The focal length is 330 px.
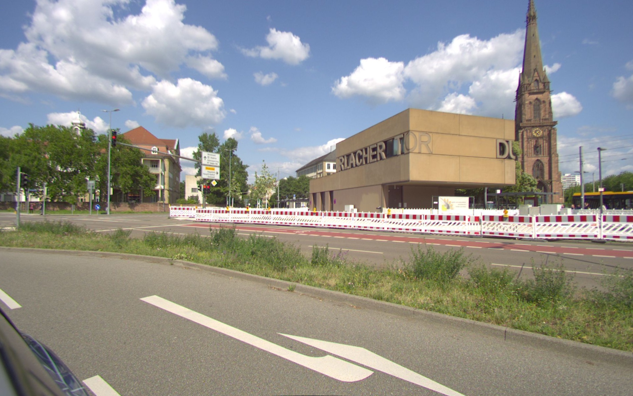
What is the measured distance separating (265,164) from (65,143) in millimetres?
61881

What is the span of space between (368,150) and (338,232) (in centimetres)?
1071

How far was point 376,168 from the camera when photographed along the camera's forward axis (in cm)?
2567

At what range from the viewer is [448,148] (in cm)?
2242

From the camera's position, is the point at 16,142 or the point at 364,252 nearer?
the point at 364,252

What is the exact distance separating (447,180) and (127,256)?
19.8 metres

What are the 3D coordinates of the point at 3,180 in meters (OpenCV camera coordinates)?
(-63.34, -3.29, 67.64)

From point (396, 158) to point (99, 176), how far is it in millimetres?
70036

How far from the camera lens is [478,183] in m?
23.1

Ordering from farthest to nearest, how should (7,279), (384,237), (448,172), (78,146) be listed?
(78,146) → (448,172) → (384,237) → (7,279)

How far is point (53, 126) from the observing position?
249ft

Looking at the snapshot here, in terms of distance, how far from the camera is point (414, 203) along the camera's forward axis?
25683mm

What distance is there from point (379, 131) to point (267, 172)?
13014 millimetres

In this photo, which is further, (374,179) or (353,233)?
(374,179)

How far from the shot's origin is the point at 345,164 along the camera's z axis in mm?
31474

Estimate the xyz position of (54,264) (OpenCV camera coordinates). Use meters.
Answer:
(-6.21, 1.58, 7.94)

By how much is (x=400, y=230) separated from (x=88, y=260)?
14.3 meters

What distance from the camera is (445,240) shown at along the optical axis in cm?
1391

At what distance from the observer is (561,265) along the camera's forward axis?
26.9 ft

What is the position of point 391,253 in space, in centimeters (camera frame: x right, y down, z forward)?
(250, 173, 1025)

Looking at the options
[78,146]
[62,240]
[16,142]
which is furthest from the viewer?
[78,146]

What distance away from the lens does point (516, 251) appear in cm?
1048

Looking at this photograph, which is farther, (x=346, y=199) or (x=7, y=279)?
(x=346, y=199)
